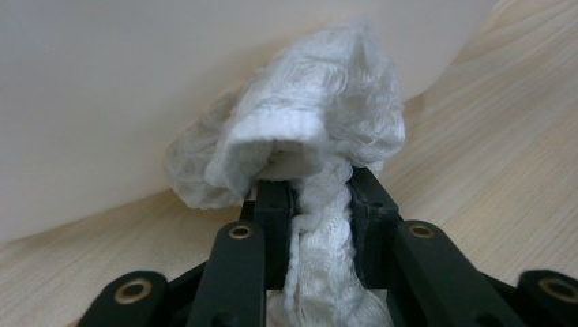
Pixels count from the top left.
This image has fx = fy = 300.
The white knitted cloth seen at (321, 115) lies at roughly 75 mm from the camera.
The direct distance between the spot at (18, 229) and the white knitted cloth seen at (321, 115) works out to 141 mm.
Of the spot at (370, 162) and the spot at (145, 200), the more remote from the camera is the spot at (145, 200).
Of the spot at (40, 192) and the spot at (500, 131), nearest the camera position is the spot at (40, 192).
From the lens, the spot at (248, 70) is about 86 mm away.
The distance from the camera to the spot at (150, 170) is 108 mm.
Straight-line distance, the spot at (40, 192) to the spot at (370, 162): 126 mm.
